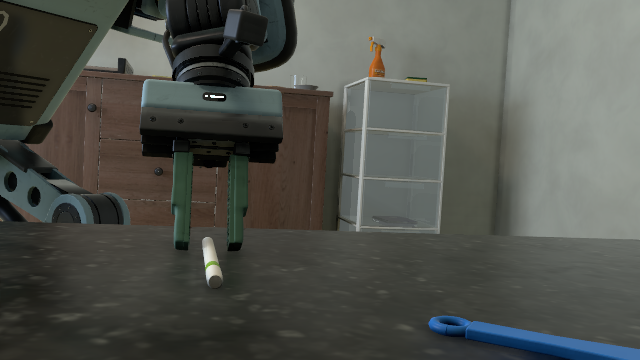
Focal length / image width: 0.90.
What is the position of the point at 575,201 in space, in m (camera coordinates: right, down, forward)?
(1.104, 0.093, 2.492)

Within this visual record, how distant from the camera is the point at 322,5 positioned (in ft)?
9.36

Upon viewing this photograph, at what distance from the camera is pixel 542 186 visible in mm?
2728

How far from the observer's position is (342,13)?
113.32 inches

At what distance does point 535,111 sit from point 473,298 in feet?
8.80

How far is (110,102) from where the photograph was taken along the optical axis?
7.429ft

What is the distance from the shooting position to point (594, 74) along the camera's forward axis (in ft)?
7.92

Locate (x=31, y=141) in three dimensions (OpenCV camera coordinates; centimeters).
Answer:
(-52.5, -7.0, 105.0)

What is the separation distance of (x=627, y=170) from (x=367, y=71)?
1287 millimetres

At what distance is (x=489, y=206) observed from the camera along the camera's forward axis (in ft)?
10.23

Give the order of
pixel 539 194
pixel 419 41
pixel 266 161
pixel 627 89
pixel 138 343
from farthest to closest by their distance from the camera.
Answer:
pixel 419 41
pixel 539 194
pixel 627 89
pixel 266 161
pixel 138 343

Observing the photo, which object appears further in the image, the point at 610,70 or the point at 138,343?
the point at 610,70

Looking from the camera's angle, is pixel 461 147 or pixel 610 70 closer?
pixel 610 70

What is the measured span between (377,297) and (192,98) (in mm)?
229

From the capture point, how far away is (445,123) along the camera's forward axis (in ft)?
8.54

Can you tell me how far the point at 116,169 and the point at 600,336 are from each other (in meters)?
2.22

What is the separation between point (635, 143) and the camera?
2173mm

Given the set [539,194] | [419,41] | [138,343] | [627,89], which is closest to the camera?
[138,343]

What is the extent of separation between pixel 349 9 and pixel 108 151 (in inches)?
54.09

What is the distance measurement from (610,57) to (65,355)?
252.5 cm

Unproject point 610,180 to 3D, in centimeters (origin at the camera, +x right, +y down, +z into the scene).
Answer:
(115.5, 0.2, 229.2)

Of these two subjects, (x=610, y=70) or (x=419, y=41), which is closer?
(x=610, y=70)

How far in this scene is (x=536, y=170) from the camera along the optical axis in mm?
2781
